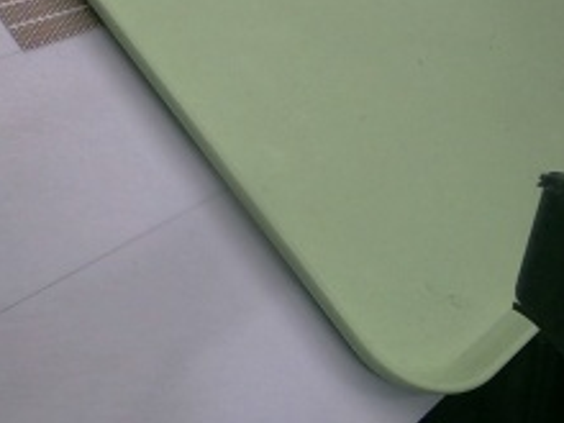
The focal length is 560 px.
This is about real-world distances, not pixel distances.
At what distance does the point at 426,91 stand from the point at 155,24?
130 millimetres

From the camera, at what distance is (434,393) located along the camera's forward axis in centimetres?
19.0

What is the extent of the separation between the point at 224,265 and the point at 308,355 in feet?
0.14

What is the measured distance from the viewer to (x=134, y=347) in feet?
0.56

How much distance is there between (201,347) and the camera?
0.18 m

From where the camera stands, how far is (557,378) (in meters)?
0.23

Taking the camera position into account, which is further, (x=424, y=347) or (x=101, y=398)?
(x=424, y=347)

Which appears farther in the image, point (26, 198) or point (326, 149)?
point (326, 149)

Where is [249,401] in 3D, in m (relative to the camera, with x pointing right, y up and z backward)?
(-0.011, -0.061, -0.175)

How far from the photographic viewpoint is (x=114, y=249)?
18.4 centimetres

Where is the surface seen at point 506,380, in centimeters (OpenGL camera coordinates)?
(8.5, -6.5, -22.1)

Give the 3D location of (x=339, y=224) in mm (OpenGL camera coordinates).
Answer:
(21, -5, -219)

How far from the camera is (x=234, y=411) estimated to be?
17.2 centimetres

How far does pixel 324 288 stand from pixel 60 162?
104mm

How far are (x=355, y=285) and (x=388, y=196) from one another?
0.05 m

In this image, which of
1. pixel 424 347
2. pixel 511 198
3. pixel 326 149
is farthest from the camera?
pixel 511 198

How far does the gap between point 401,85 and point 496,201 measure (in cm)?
6.8

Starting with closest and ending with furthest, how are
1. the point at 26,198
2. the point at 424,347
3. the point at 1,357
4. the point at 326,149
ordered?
the point at 1,357, the point at 26,198, the point at 424,347, the point at 326,149

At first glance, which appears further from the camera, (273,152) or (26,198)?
(273,152)

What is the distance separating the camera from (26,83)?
0.671ft

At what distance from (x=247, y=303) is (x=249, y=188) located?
0.140 ft

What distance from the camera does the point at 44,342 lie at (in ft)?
0.53

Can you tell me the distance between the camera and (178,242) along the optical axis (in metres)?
0.19
